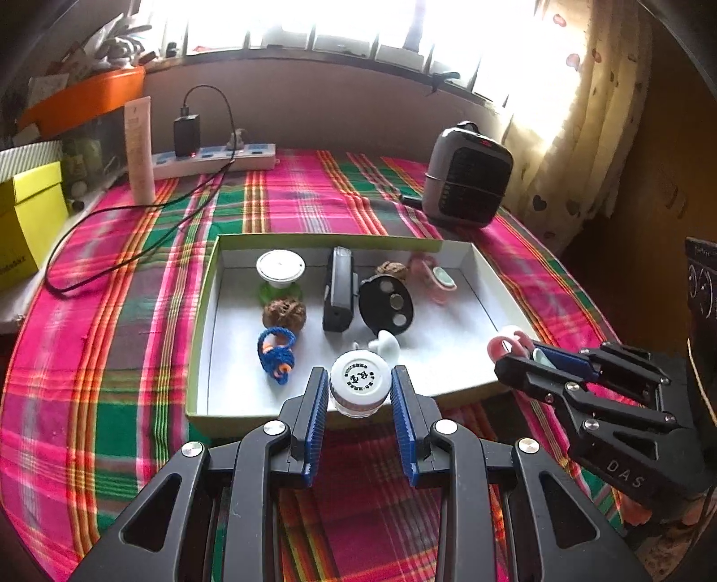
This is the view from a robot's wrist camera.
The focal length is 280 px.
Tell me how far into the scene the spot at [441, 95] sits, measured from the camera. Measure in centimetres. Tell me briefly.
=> The camera sees the spot at [441, 95] at a depth of 51.1 cm.
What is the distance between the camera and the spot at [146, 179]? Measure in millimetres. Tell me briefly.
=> The spot at [146, 179] has a depth from the camera of 245 mm.
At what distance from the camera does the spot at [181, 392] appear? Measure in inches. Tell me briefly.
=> The camera is separated from the spot at [181, 392] by 5.6 in.
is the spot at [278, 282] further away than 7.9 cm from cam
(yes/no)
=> Yes.
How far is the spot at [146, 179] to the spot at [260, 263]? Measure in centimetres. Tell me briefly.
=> Going straight from the spot at [146, 179] to the spot at [260, 263] covers 24.4 cm.
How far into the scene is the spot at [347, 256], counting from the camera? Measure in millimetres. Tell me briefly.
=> Seen from the camera, the spot at [347, 256] lies at a depth of 215 mm.
